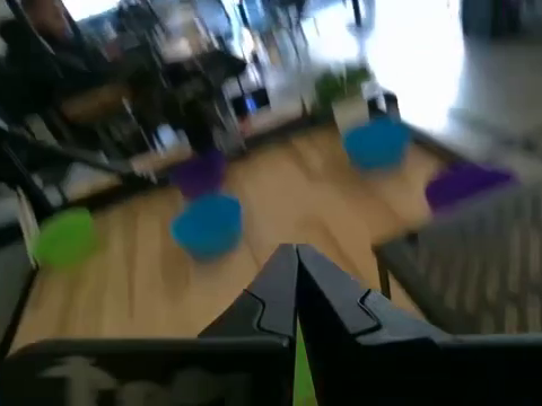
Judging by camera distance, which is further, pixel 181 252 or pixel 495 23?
pixel 495 23

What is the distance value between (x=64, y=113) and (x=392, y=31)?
3286mm

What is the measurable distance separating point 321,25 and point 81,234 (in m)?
3.77

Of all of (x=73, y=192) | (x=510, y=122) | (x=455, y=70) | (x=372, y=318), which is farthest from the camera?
(x=455, y=70)

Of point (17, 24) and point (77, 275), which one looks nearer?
point (77, 275)

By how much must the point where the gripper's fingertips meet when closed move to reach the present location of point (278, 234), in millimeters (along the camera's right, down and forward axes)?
(2, 30, 460)

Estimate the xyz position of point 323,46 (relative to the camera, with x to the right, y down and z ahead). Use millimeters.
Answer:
(532, -1587, 3719)

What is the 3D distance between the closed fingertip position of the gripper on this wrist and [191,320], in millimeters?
407

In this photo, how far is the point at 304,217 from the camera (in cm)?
58.5

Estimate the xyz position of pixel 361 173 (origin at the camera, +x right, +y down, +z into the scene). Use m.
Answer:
(0.157, -0.052, 0.636)

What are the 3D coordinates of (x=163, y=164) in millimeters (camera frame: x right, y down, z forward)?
(-243, -88, 824)

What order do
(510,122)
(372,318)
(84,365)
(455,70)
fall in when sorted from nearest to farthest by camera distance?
1. (84,365)
2. (372,318)
3. (510,122)
4. (455,70)

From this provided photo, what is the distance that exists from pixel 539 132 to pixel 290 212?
2.02 meters

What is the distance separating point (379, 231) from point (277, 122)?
0.43 meters

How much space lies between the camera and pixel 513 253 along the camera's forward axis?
252 millimetres

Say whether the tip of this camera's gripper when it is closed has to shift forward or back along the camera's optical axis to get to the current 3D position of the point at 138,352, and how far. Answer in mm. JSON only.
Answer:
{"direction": "back", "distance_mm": 76}

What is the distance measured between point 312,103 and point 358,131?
0.19m

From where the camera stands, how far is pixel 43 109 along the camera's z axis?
1692mm

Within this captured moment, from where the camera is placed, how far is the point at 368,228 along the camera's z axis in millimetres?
526

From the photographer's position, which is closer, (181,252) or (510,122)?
(181,252)

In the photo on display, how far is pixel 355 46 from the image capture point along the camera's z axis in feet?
12.12

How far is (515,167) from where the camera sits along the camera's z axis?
1.82 metres

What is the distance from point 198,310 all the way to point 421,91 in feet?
9.03

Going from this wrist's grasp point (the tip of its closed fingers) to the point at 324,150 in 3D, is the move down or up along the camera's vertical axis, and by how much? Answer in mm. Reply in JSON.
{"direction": "up", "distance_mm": 122}

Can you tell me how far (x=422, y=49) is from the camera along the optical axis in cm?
337.3

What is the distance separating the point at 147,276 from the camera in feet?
1.87

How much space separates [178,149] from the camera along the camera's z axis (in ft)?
2.81
